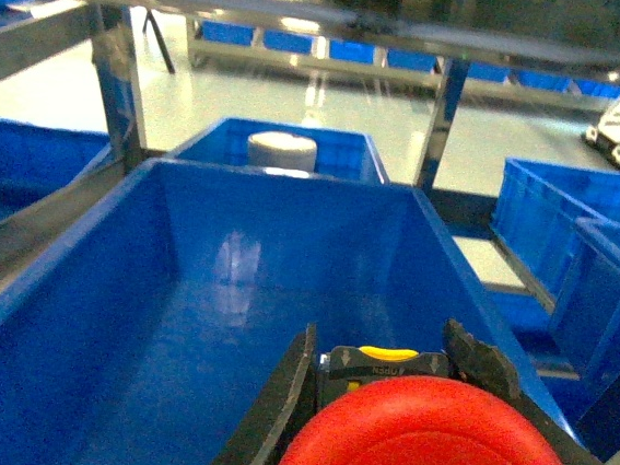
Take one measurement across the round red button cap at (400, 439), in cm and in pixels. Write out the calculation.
True size ~ 3.5 cm
Edge pixels: (294, 439), (545, 439)
Size in pixels = 545 - 294 = 251 px
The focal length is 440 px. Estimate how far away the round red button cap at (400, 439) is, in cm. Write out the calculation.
Depth = focal length * true size / size in pixels = 440 * 3.5 / 251 = 6.1 cm
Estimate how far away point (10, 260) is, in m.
0.606
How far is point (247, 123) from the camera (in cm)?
98.7
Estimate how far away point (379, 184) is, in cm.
58.8
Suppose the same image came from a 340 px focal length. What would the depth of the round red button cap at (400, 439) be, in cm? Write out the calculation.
Depth = focal length * true size / size in pixels = 340 * 3.5 / 251 = 4.7 cm
